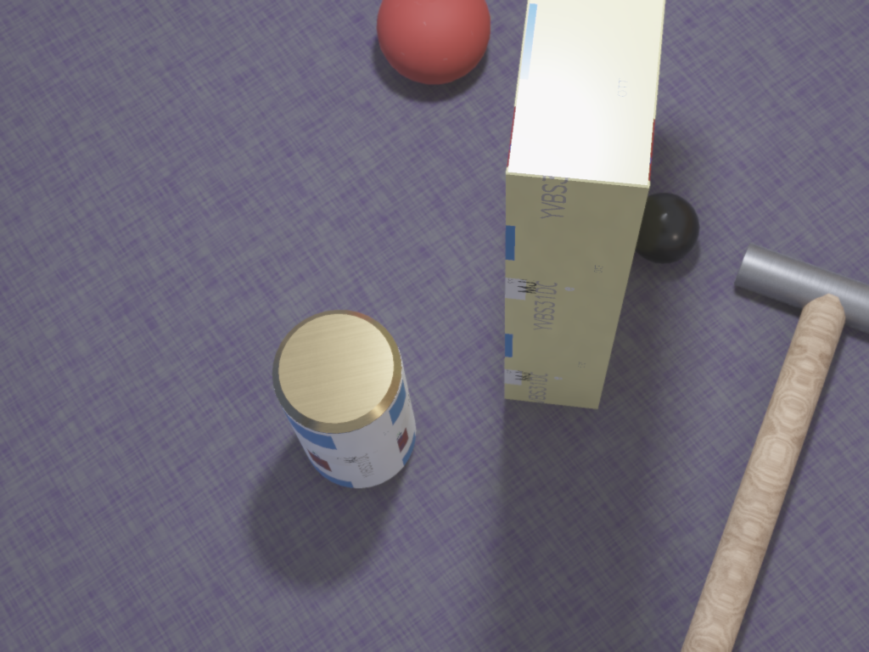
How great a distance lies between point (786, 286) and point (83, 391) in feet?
1.39

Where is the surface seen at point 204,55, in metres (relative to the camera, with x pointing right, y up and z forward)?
(-0.154, 0.180, 0.864)

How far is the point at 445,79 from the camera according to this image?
81.8 centimetres

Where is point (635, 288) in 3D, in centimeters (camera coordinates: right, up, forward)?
(12.2, 2.3, 79.0)

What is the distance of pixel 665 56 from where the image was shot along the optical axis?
2.779ft

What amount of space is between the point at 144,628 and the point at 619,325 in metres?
0.33

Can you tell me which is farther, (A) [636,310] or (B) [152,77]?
(B) [152,77]

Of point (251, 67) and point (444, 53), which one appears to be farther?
point (251, 67)

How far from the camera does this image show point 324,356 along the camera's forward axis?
65.4cm

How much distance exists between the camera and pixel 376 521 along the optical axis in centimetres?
74.6

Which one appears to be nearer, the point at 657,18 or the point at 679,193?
the point at 657,18

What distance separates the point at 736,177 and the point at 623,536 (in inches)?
9.47

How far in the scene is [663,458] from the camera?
0.75 metres

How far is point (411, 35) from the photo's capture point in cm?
79.4

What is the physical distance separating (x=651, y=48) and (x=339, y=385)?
234 mm

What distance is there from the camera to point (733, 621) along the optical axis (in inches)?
27.32

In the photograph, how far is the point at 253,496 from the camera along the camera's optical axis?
2.478ft

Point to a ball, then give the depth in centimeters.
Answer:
[667, 228], 75.9 centimeters
